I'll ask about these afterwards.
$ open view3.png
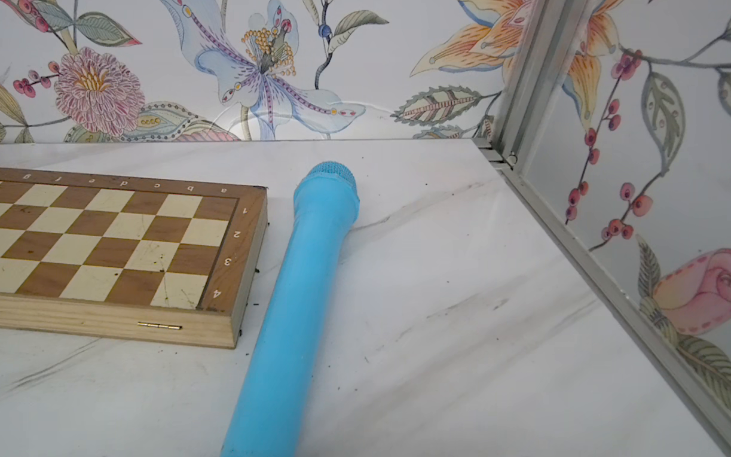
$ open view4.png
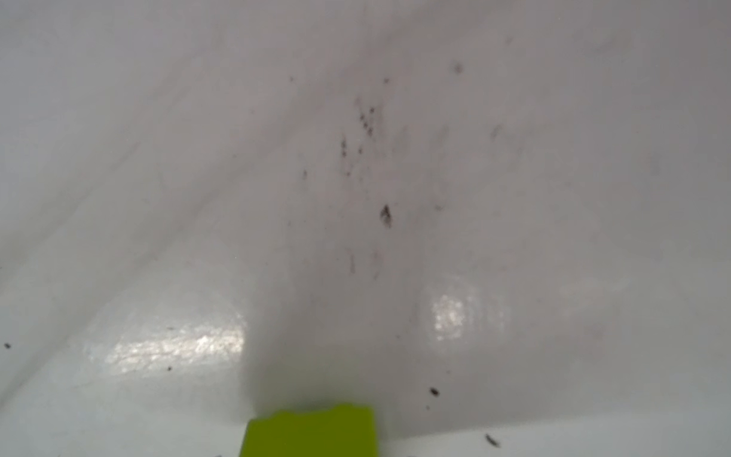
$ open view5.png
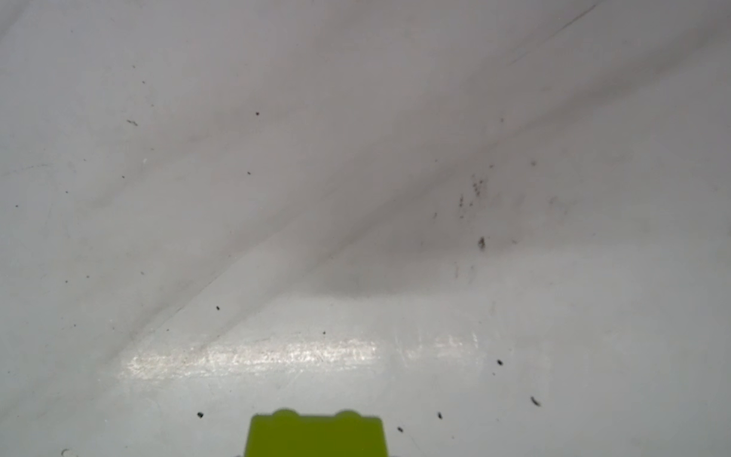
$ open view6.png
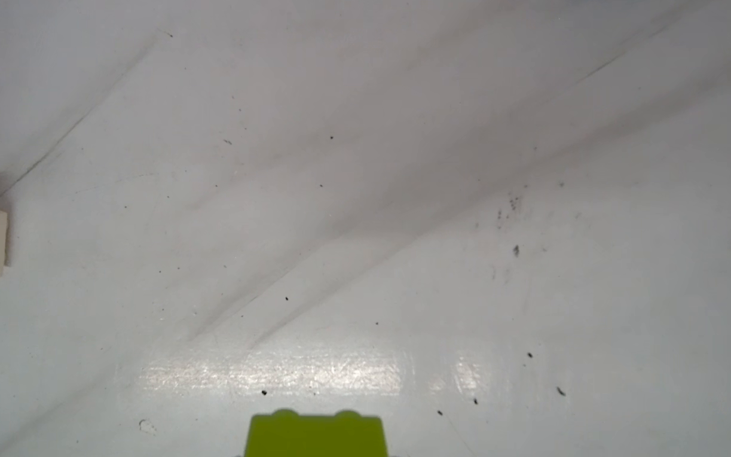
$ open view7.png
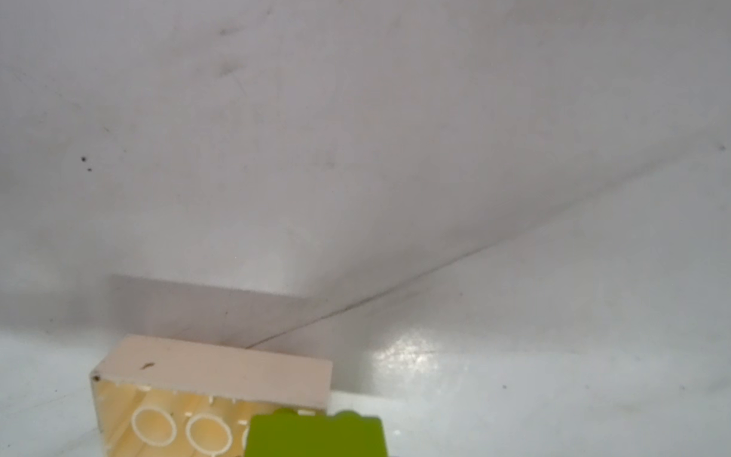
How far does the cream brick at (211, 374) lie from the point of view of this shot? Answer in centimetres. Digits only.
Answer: 10.3
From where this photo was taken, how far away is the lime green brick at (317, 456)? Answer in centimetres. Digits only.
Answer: 8.1
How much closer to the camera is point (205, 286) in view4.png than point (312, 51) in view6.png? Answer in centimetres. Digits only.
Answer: 7.7
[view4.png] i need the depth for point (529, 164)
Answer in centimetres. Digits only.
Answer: 8.7
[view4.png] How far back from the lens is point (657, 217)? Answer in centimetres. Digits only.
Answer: 9.2
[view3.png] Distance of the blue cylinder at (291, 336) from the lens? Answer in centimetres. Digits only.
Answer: 19.5
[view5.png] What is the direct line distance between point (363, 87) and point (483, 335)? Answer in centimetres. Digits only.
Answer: 9.5
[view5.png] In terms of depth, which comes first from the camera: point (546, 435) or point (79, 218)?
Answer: point (79, 218)
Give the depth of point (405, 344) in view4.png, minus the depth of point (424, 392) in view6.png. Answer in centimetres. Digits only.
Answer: -9.0
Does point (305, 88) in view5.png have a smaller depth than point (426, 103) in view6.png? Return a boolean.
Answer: True
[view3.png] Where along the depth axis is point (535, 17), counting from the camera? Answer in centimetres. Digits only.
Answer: 44.4
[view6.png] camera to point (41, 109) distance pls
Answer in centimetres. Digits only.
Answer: 16.9
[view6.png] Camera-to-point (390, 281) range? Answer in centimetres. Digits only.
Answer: 18.1
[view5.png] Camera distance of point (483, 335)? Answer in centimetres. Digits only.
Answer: 15.7
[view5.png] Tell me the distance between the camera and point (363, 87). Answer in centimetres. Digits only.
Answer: 13.8
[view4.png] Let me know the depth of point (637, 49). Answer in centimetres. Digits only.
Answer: 8.3
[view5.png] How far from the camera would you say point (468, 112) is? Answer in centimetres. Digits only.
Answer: 14.1
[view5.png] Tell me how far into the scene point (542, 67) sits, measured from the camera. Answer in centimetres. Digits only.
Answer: 14.0
